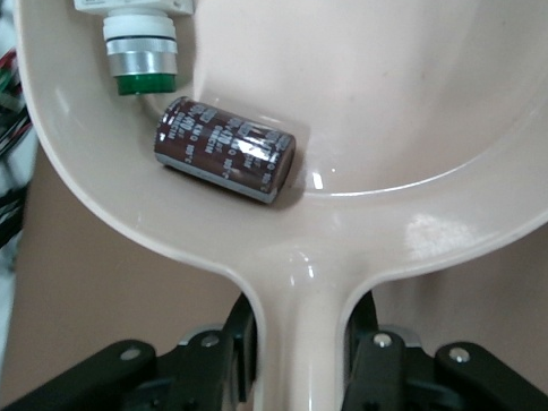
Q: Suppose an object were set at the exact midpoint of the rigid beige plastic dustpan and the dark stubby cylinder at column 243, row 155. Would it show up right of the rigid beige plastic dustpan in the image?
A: no
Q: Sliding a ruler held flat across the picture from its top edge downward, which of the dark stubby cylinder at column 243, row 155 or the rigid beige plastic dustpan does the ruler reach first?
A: the rigid beige plastic dustpan
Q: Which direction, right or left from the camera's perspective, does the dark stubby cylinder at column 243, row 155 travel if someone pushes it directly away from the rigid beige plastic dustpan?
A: left
